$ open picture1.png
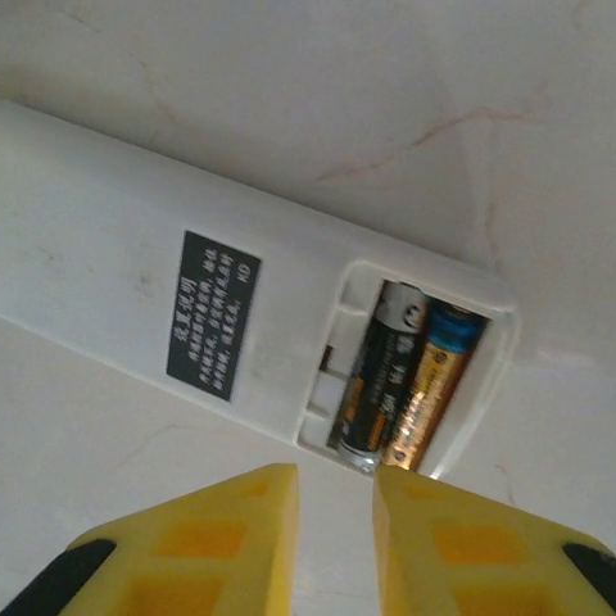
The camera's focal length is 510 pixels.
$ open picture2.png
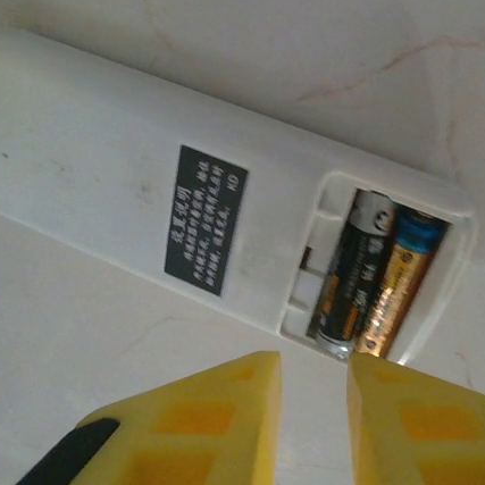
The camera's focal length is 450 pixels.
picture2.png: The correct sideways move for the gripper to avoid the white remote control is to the right.
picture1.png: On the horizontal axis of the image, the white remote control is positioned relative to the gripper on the left.
